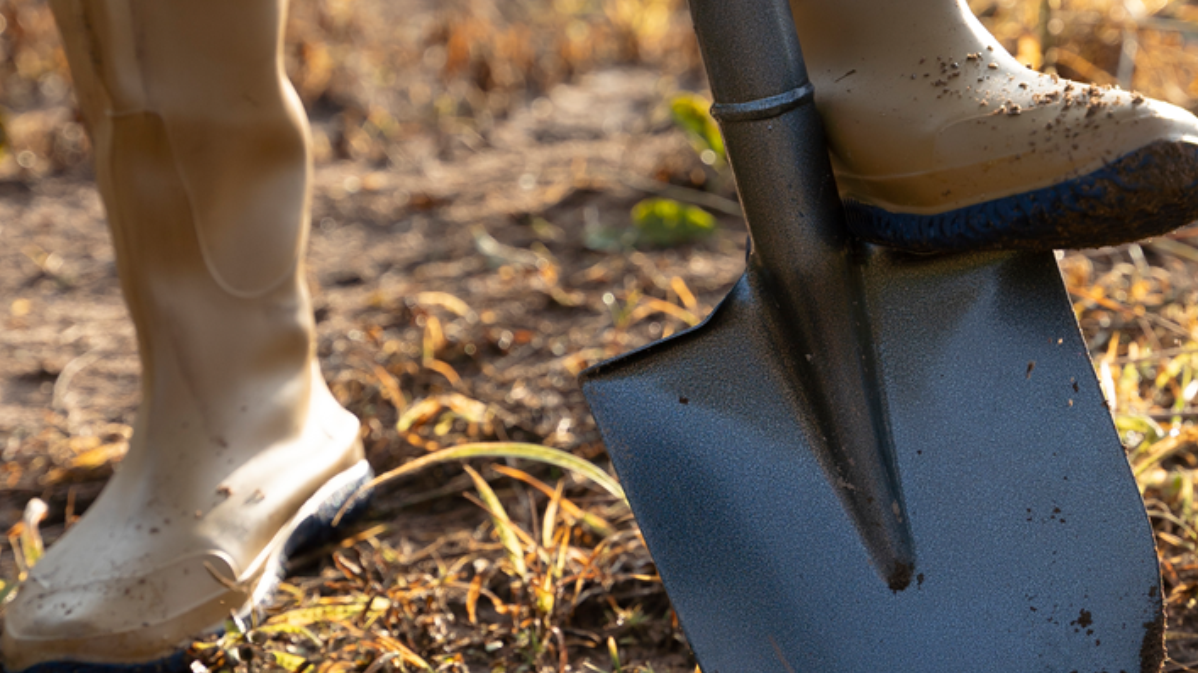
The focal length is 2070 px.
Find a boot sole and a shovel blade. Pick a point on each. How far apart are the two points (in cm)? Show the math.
Boot sole: at (1064, 209), depth ≈ 82.3 cm
Shovel blade: at (966, 500), depth ≈ 84.4 cm
Gap in the image plane ≈ 12.3 cm
Depth gap = 84.4 − 82.3 = 2.1 cm
Distance = √(gap in the image plane² + depth gap²) = √(12.3² + 2.1²) = 12.5 cm
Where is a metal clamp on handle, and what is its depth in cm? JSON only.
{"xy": [761, 105], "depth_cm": 85.5}
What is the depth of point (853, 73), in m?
0.881
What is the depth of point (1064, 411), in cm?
84.6
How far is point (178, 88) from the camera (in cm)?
99.3
